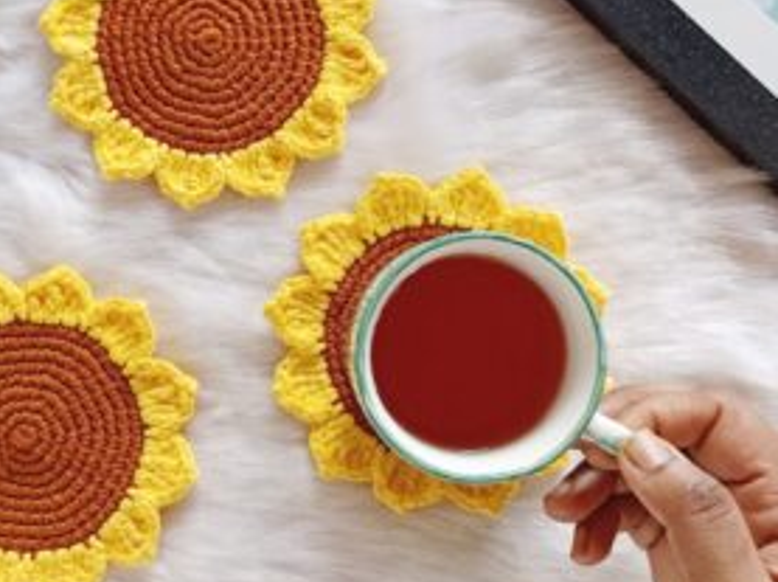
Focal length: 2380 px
Is the mug rim out past 180 centimeters from the camera?
[1] No [2] Yes
-> 1
At what distance from the camera does the point at (153, 49) appear?
[1] 82 centimeters [2] 47 centimeters
-> 1
The brown crochet center at (26, 437) from the mug rim at (380, 302), distance?
[1] 14 centimeters [2] 5 centimeters [3] 7 centimeters [4] 10 centimeters
-> 1
What's the z-distance of the red tea in mug at (467, 352) from the camera?
[1] 34 centimeters [2] 119 centimeters [3] 52 centimeters [4] 78 centimeters
-> 4
So how far away from us is the point at (391, 361) in this picture?
[1] 78 centimeters [2] 51 centimeters
-> 1
